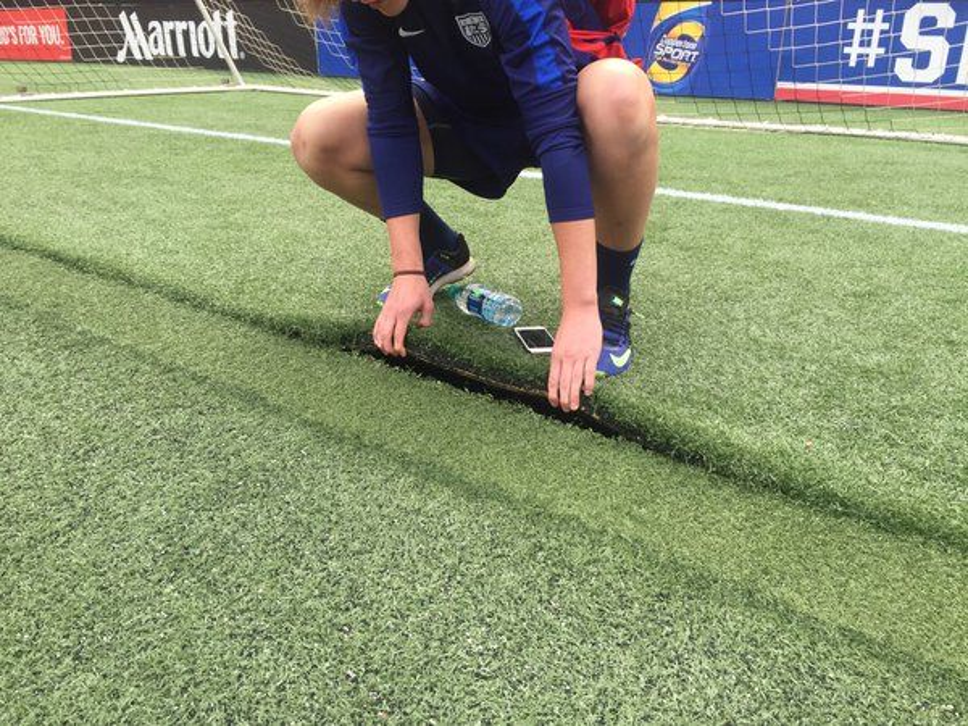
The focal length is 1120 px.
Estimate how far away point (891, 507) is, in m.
1.737
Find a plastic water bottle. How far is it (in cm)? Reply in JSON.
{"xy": [486, 304], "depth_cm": 229.2}
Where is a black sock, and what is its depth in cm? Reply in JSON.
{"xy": [434, 233], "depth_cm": 241.5}
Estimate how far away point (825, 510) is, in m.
1.772
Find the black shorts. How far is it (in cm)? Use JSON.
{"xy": [473, 146], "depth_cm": 217.8}
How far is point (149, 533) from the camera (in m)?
1.698
